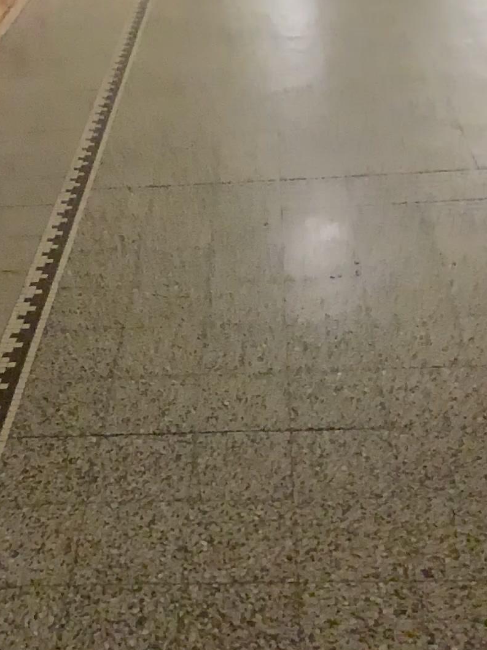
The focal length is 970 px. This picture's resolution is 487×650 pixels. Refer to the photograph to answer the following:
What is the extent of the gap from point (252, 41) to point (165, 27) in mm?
477

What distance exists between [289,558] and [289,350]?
2.05ft

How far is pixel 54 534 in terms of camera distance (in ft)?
5.91

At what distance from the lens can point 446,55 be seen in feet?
12.4

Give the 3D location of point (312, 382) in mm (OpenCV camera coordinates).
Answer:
(150, 125, 2132)

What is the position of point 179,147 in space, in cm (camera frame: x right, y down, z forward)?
(-21, -59, 322)

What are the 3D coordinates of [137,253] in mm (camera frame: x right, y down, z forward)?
(-290, -196, 2658)

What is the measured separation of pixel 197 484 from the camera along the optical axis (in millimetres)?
1894

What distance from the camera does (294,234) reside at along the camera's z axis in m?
2.69

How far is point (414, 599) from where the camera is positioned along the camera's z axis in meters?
1.63

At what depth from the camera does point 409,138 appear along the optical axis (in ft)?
10.4

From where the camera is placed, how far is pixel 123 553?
1753 mm

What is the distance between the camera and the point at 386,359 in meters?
2.18

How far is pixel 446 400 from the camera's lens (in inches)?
80.7
